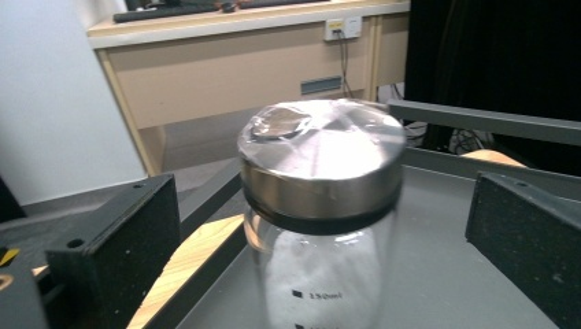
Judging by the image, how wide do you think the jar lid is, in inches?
About 1.9 inches
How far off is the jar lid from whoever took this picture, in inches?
About 3.7 inches
